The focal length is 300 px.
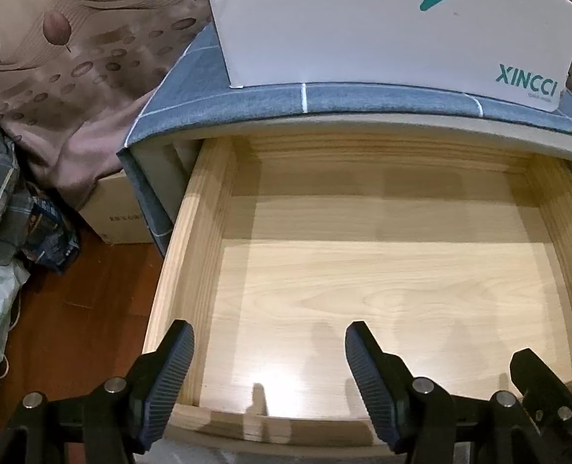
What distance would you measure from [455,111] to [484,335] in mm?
195

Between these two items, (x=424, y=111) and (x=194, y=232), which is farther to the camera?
(x=194, y=232)

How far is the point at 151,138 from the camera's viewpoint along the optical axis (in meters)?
0.192

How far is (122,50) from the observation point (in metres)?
0.437

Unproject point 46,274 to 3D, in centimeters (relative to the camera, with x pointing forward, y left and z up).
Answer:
(68.2, 70.4, -12.1)

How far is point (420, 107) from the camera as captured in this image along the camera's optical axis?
0.176 metres

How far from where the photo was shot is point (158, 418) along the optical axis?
0.069 meters

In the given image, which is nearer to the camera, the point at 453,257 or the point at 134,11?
the point at 453,257

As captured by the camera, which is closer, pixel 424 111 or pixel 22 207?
pixel 424 111

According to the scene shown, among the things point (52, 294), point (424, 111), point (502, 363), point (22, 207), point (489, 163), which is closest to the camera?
point (424, 111)

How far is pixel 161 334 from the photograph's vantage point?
0.578ft

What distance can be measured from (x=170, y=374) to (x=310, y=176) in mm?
286

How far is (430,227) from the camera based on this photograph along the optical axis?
0.291 meters

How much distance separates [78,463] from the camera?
38.7cm

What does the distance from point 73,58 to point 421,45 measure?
621mm

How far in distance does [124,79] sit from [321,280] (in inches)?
22.25

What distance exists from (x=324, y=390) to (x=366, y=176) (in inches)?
9.18

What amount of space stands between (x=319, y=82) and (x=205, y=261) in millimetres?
174

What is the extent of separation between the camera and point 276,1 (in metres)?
0.153

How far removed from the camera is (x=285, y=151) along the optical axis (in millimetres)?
351

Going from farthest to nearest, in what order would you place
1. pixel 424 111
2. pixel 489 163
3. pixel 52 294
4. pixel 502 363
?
pixel 52 294, pixel 489 163, pixel 502 363, pixel 424 111

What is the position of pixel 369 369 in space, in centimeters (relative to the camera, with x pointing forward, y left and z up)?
(8.8, -2.7, -4.4)

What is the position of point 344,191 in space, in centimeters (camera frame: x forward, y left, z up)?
(32.6, -6.4, 4.4)
